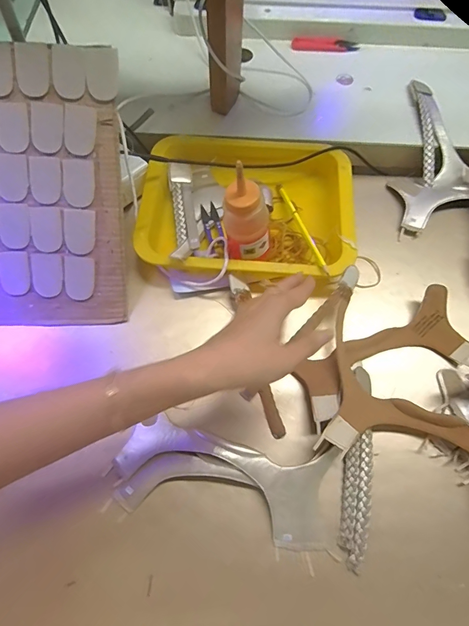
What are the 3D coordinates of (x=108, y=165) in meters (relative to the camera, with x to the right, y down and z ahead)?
(-0.135, -0.158, 0.400)

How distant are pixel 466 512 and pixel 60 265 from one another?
486mm

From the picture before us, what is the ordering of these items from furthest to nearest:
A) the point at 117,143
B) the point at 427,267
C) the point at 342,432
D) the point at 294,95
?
the point at 294,95 > the point at 427,267 > the point at 117,143 > the point at 342,432

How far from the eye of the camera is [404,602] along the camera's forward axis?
328mm

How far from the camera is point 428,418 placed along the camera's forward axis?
0.374m

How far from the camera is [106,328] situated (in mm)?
428

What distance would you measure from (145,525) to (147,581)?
45 mm

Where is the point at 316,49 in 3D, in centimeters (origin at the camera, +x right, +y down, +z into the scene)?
(12.6, -40.5, 57.4)

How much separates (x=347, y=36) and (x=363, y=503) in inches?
24.99

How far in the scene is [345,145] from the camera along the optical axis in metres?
0.508

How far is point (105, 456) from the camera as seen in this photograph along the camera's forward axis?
0.376m

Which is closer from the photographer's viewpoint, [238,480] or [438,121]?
[238,480]

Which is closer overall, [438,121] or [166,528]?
[166,528]

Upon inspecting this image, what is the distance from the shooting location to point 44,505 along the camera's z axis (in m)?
0.359

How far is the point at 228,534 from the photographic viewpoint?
1.146ft

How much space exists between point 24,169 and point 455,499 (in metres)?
0.552

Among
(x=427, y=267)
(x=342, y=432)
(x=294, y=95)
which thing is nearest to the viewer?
(x=342, y=432)

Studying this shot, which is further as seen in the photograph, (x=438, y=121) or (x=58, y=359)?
(x=438, y=121)

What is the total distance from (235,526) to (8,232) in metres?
0.384

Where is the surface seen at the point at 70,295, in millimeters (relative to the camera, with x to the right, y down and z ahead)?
(-186, -19, 425)

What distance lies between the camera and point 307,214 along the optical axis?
1.599 ft

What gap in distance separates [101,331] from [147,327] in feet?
0.171

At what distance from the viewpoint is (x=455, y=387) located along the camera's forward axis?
0.404m
